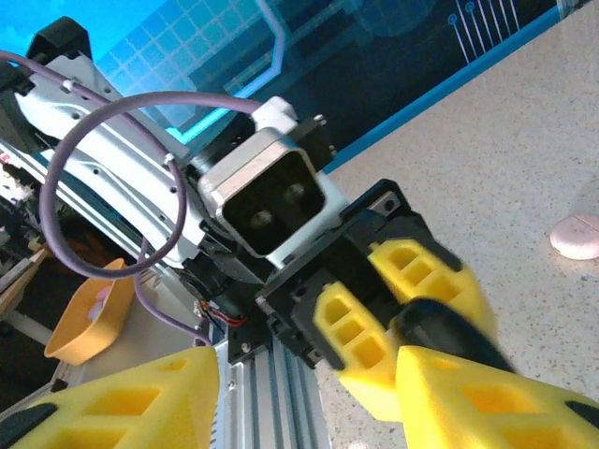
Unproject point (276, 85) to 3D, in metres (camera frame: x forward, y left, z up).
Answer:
(0.720, 0.048, 0.281)

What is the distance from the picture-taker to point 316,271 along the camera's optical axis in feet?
0.586

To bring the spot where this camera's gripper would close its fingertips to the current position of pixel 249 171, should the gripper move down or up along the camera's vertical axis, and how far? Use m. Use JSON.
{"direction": "up", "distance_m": 0.056}

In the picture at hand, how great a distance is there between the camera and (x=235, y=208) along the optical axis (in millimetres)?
142

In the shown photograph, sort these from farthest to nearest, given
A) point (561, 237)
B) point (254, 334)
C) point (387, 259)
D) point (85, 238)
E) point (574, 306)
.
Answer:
1. point (85, 238)
2. point (254, 334)
3. point (561, 237)
4. point (574, 306)
5. point (387, 259)

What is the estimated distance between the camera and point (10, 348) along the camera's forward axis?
6.231 feet

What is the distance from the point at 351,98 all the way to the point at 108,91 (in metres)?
0.542

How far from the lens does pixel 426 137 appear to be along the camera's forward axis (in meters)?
0.632

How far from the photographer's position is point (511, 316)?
339 mm

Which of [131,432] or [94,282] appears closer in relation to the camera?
[131,432]

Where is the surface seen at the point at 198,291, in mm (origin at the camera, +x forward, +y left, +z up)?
(507, 141, -87)

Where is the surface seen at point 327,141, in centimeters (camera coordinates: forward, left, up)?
(16.3, -1.2, 3.8)

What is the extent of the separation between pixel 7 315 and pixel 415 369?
2.290m

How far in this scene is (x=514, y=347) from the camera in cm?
31.9

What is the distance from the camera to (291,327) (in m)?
0.186

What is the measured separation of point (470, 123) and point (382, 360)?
56.0 cm

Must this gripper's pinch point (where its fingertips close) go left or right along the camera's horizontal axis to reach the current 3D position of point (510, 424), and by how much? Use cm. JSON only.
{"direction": "right", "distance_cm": 3.2}

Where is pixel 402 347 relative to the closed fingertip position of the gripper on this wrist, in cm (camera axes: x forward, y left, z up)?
(-0.5, -2.3, 0.6)

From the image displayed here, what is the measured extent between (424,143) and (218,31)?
0.418 metres

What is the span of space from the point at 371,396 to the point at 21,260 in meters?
2.517

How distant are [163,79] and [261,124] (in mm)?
611

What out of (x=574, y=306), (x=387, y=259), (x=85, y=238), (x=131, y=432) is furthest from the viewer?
(x=85, y=238)

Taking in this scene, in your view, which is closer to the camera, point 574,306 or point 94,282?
point 574,306

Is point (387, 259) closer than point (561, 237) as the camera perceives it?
Yes

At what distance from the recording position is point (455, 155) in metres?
0.553

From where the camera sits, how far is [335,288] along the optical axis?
0.159 m

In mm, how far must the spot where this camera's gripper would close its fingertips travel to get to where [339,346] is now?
53
